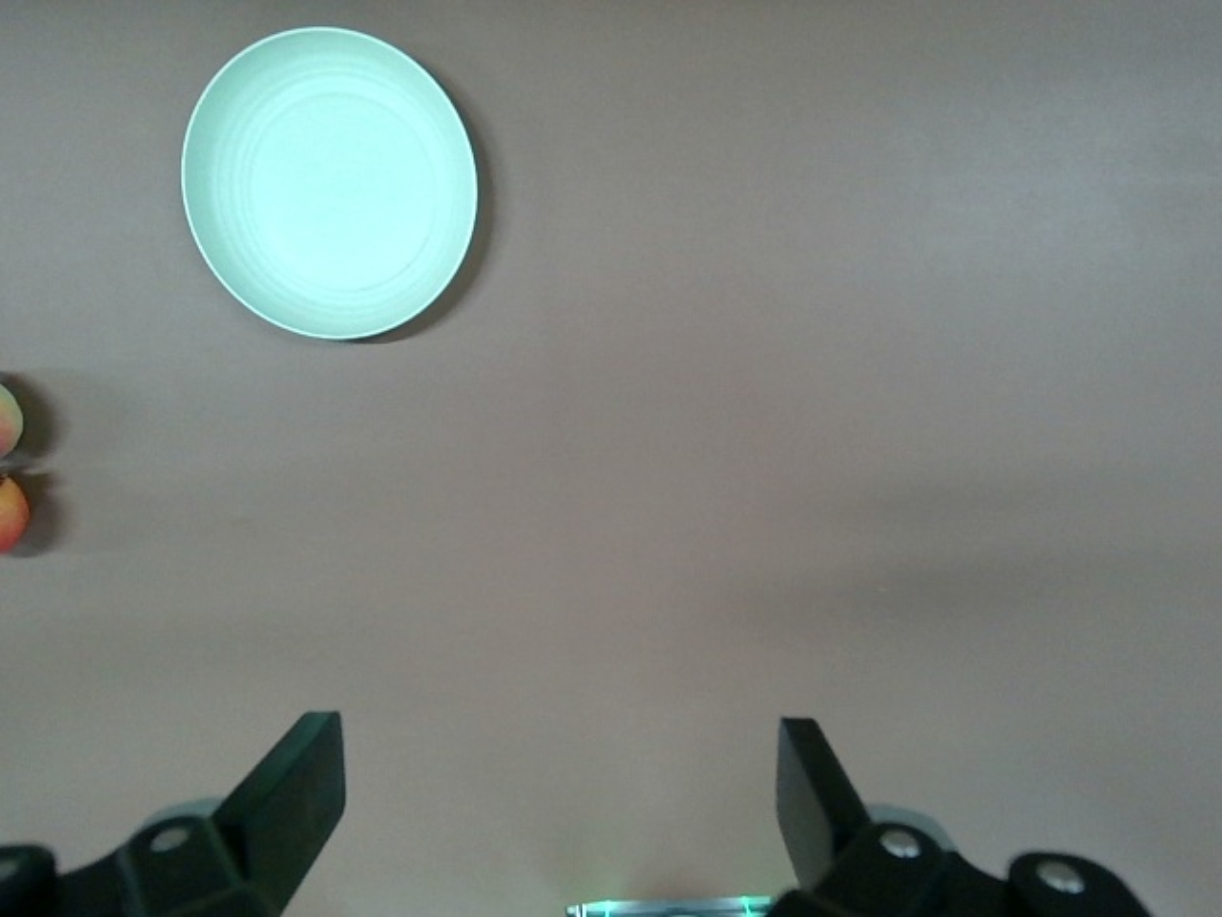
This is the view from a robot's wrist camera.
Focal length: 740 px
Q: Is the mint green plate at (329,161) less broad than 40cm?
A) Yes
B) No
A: A
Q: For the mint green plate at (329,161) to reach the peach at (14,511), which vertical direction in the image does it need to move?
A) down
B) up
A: A
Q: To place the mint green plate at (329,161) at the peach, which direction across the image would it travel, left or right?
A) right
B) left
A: B
